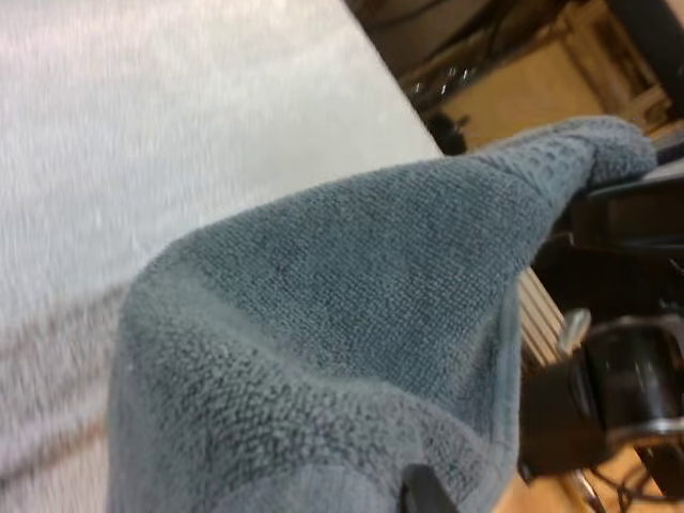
How far off is the surface at column 148, row 145 from whoever took this picture?
A. 22.6 inches
B. 15.2 inches
B
Give the depth of the surface at column 142, row 78 relative to the camera.
A. 3.6 inches
B. 9.7 inches
C. 5.9 inches
D. 15.9 inches
D
If you stretched a string from the surface at column 277, row 42 straight to the surface at column 284, row 76, how long would it be?
A. 0.8 inches
B. 1.2 inches
C. 1.9 inches
B
Report the point-to-point distance between the surface at column 148, row 145 and the surface at column 142, row 78.
A. 0.9 inches
B. 1.9 inches
C. 0.5 inches
B
distance camera the surface at column 284, row 76
A. 18.7 inches
B. 28.2 inches
C. 63.9 inches
D. 42.5 inches
A
Can you tell if the surface at column 277, row 42 is more than 10 inches away from the camera?
A. No
B. Yes
B
Is the surface at column 374, row 115 nearer to the camera than the surface at column 248, row 144, or the other way round?
A. the surface at column 374, row 115
B. the surface at column 248, row 144
B
